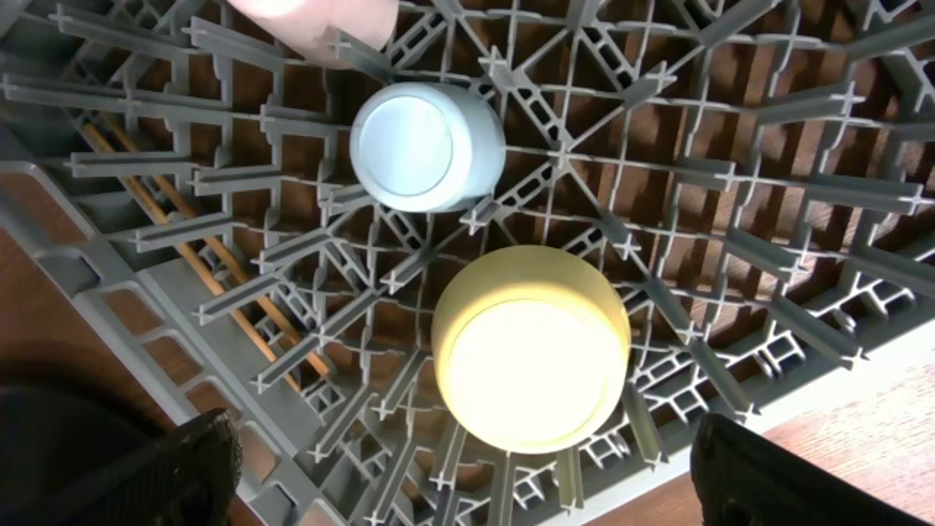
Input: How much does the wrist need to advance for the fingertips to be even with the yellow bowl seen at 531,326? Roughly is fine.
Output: 13 centimeters forward.
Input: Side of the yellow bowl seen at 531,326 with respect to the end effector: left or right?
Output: Right, no doubt.
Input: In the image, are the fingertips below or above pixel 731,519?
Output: In the image, the fingertips are above pixel 731,519.
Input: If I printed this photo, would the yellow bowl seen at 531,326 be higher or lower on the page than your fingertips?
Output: In the photo, the yellow bowl seen at 531,326 appears higher than the fingertips.
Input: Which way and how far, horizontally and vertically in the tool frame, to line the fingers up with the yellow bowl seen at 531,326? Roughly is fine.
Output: Go 3 centimeters right and 6 centimeters down.
